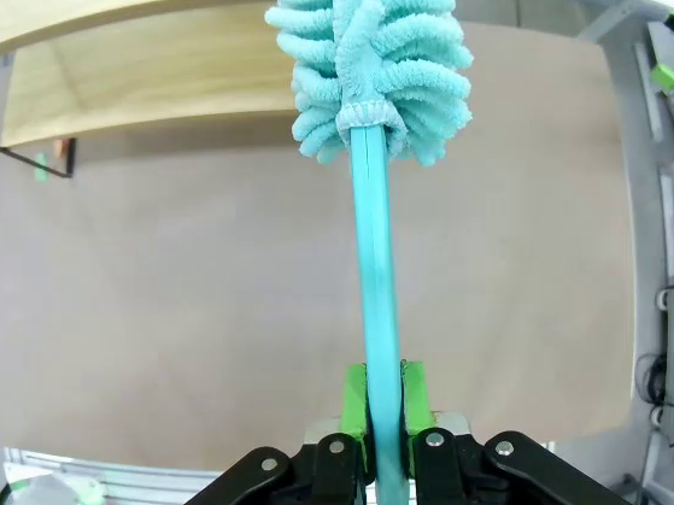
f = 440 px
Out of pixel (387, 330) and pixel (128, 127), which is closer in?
Pixel (387, 330).
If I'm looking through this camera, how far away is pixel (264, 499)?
0.093 meters.
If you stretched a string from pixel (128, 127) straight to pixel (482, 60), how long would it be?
0.462 meters.
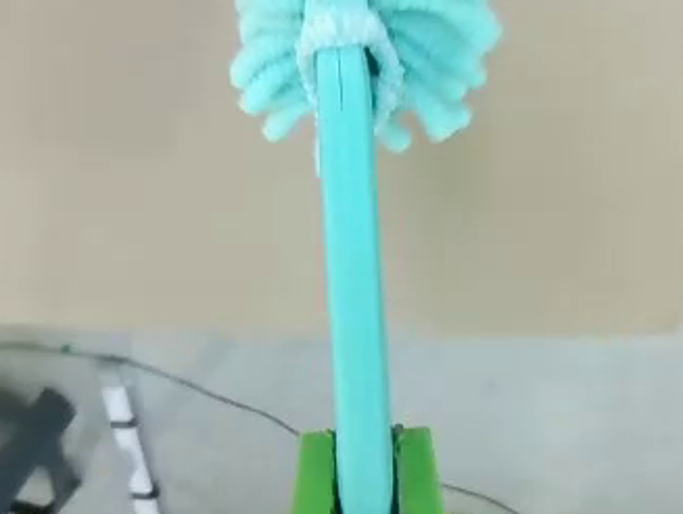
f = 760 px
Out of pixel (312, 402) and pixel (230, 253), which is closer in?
Pixel (230, 253).
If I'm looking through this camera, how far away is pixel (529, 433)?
1.586 meters.
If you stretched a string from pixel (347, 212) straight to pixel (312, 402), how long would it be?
1.542 meters.
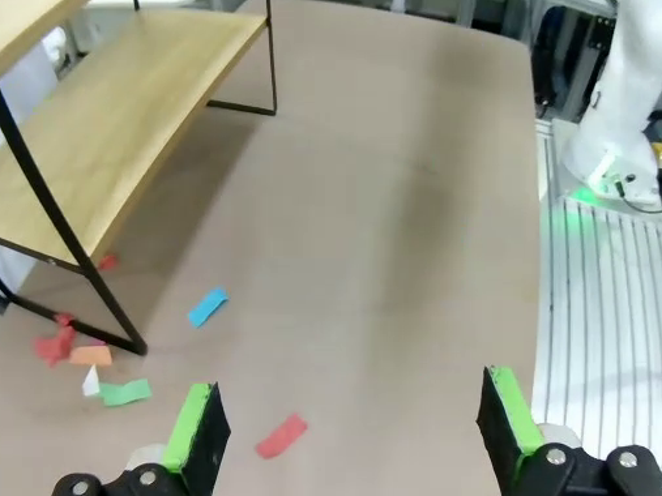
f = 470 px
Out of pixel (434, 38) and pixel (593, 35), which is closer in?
Pixel (434, 38).
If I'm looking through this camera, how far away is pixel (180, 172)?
0.609 meters.
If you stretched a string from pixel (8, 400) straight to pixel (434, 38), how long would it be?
0.902 meters.
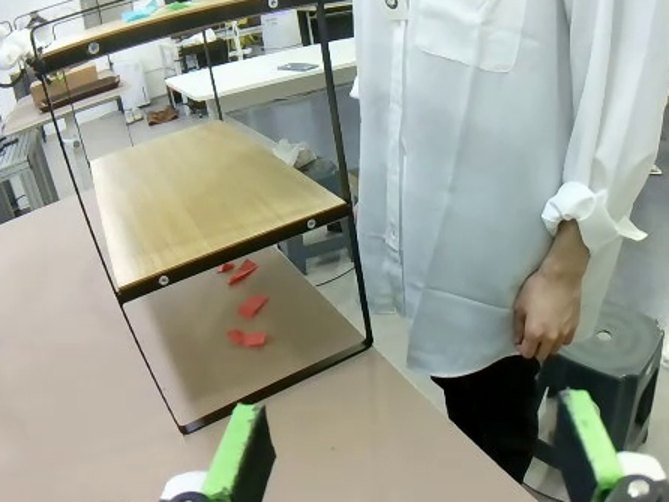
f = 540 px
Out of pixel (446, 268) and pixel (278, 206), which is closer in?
Pixel (278, 206).
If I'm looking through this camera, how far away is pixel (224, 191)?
0.525 meters.
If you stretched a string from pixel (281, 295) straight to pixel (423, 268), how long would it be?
0.185 meters.
